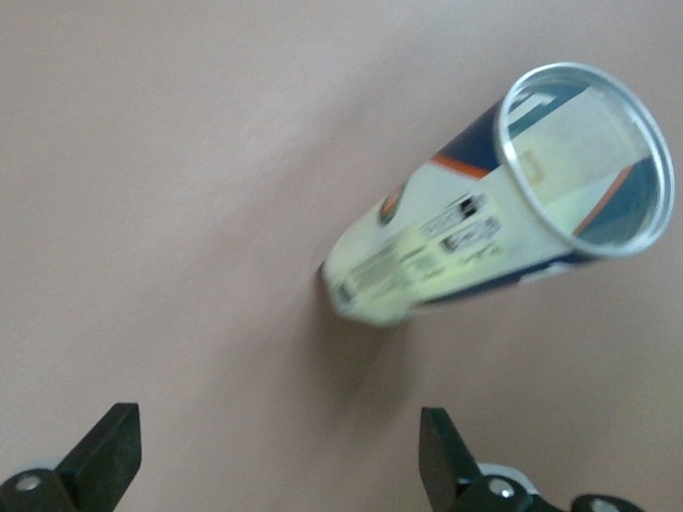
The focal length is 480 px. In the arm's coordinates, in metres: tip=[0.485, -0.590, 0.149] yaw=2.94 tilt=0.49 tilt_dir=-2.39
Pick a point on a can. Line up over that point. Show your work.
Can: pixel (491, 211)
Where the gripper would land: (227, 421)
Gap right in the picture ≈ 0.085 m
Gap up in the picture ≈ 0.084 m
Picture right, in the arm's axes = (cos(yaw), sin(yaw)) = (cos(2.94), sin(2.94)) = (-0.980, 0.200)
Picture up, in the arm's axes = (-sin(yaw), cos(yaw)) = (-0.200, -0.980)
Move = gap right * picture right + gap up * picture up = 0.085 * (-0.980, 0.200) + 0.084 * (-0.200, -0.980) = (-0.100, -0.065) m
New position = tip + move = (0.485, -0.590) + (-0.100, -0.065) = (0.385, -0.655) m
Length of the move = sqrt((-0.100)^2 + (-0.065)^2) = 0.119 m
Lined up already (within 0.02 m)? 0.119 >= 0.02, so no
